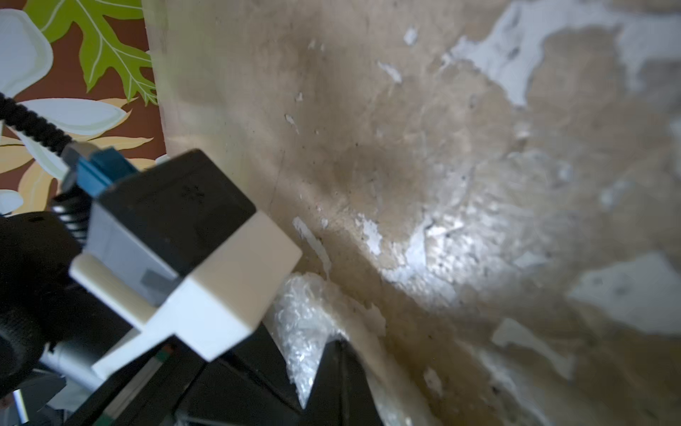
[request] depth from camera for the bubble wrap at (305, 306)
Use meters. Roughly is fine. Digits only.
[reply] 0.10
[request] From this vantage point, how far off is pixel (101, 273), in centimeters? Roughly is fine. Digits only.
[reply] 7
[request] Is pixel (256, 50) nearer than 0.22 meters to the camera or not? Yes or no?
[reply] yes
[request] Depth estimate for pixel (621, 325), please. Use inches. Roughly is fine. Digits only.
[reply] 2
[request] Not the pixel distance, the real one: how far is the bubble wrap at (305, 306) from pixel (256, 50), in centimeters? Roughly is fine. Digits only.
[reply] 13
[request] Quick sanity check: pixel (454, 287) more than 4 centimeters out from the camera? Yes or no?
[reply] yes
